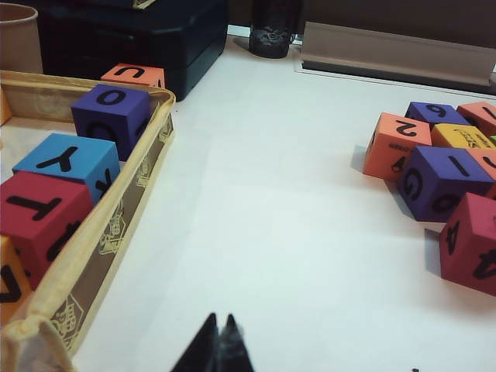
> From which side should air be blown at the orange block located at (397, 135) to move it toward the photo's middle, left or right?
right
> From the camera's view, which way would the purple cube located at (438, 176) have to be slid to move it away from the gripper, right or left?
right
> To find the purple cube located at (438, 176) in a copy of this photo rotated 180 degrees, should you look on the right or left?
left
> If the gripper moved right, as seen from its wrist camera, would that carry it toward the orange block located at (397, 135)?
yes
